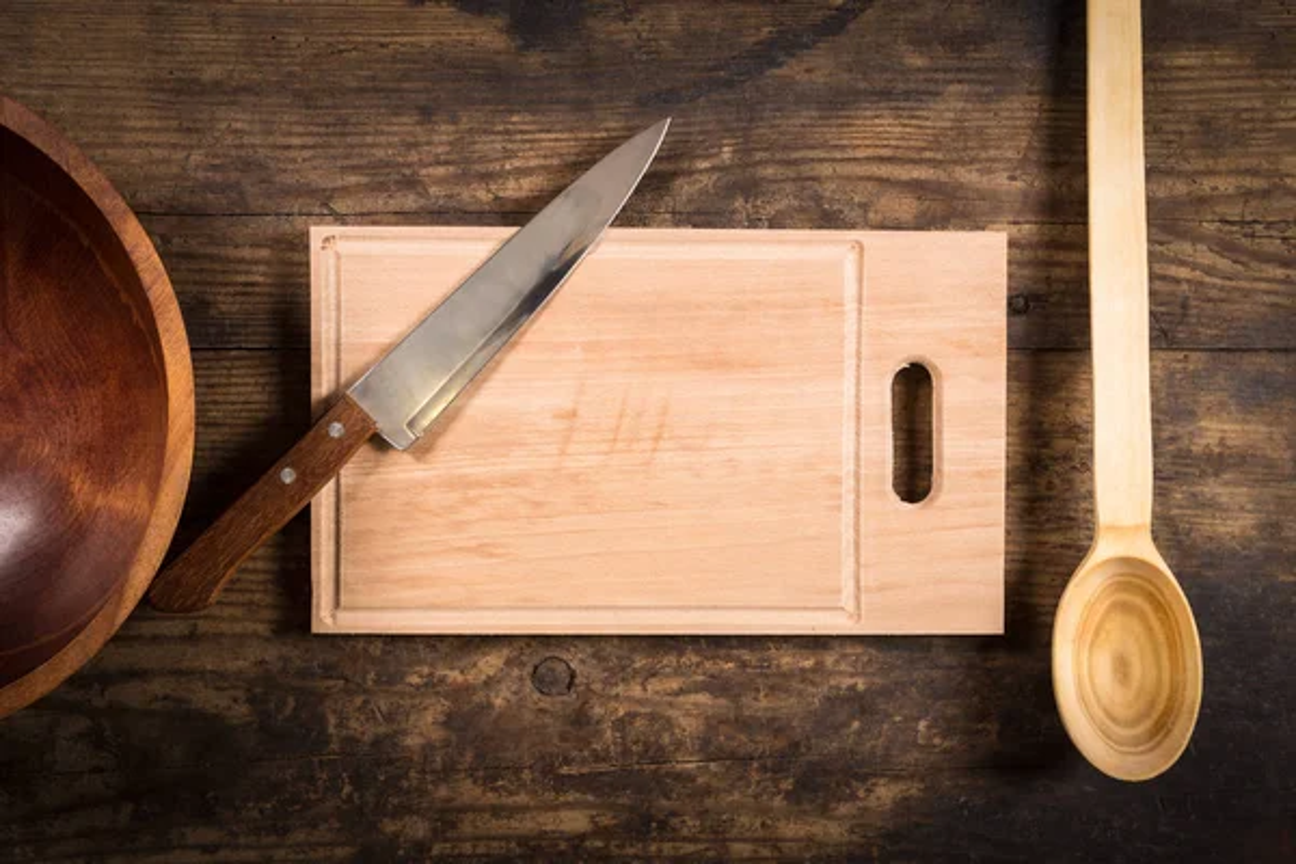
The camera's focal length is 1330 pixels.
Input: Depth estimate for the wooden knife handle at <262, 510>, please.
Output: Estimated at 56.8 cm.
Input: Compute the depth of the spoon bowl at <1126, 664> in camera coordinates.
Output: Close to 60.5 cm.
Input: How much distance separates the camera from the wooden cutting board at <675, 441>?
Output: Around 59.4 cm.
Input: What's the spatial distance between the wooden knife handle at <262, 510> and the spoon bowl at <1126, 664>?
Output: Straight line: 39.2 cm.
Input: Say the depth of pixel <1102, 614>.
Output: Roughly 60.6 cm.
Input: Depth to pixel <592, 152>, please.
Output: Somewhere near 60.9 cm.
Input: Estimate the distance from the camera to pixel <929, 260>.
Output: Depth: 59.5 cm.
Input: Pixel <1068, 439> is how far from the camera?
Output: It's roughly 61.7 cm from the lens.
